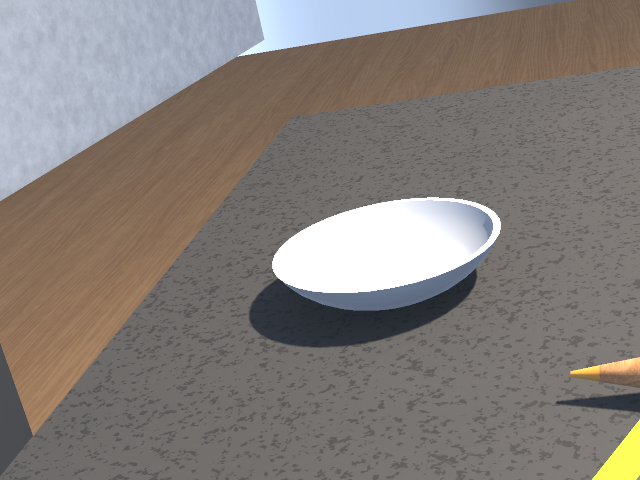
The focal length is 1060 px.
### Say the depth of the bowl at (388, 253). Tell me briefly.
Close to 18.1 inches.

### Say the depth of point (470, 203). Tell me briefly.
Close to 17.8 inches.

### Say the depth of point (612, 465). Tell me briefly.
Close to 9.4 inches.

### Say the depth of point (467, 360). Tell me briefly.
Close to 14.4 inches.

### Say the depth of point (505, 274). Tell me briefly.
Close to 16.7 inches.

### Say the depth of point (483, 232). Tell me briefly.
Close to 17.1 inches.

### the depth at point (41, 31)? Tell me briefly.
It's roughly 153.0 inches from the lens.

